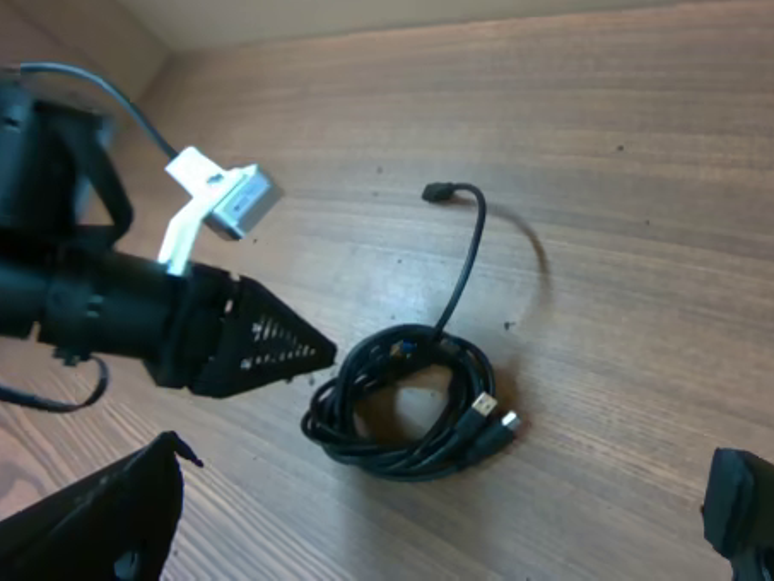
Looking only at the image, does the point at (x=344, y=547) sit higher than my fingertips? No.
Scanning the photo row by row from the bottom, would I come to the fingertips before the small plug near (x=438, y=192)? Yes.
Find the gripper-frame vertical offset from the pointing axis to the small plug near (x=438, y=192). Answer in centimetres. It's 6.5 centimetres down.
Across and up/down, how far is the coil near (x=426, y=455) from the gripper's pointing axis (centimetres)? It's 1.8 centimetres to the left and 18.2 centimetres down.
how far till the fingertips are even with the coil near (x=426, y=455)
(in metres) 0.201 metres or so.
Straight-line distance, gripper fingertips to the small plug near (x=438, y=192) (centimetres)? Roughly 39.9 centimetres.
